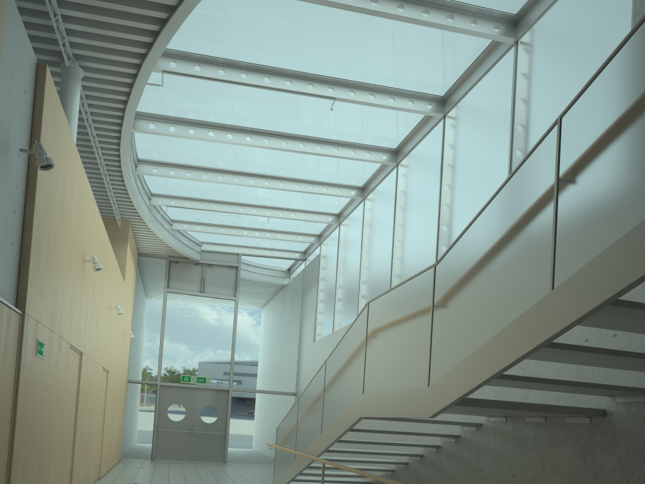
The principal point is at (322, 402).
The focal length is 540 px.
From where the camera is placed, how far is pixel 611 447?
442 centimetres

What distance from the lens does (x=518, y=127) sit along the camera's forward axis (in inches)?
239

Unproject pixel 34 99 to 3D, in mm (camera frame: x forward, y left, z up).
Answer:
(4368, 2347, 2467)

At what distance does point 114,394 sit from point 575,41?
32.2ft

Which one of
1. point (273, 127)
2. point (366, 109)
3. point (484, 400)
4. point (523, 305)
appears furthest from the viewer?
point (273, 127)

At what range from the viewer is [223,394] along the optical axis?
15.4m

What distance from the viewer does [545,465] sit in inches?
204

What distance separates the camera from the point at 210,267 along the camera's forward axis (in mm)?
15352

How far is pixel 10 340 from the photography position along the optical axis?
13.4 ft

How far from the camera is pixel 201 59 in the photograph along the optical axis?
689cm

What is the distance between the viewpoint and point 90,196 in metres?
6.82

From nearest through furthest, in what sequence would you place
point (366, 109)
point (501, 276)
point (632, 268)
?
point (632, 268), point (501, 276), point (366, 109)

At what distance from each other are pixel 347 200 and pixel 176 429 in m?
7.66

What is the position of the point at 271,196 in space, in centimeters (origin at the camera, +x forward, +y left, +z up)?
(1168, 112, 448)

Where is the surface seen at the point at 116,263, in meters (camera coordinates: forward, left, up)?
(10.01, 3.86, 2.59)

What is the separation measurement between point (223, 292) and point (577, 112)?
1337cm

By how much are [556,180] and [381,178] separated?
7.81 m

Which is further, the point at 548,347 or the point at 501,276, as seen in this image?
the point at 501,276

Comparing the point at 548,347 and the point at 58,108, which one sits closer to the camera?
the point at 548,347

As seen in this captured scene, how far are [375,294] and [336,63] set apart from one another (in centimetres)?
403

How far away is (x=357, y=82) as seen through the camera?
7.40 meters

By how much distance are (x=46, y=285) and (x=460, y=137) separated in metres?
5.67

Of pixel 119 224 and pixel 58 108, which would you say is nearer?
pixel 58 108
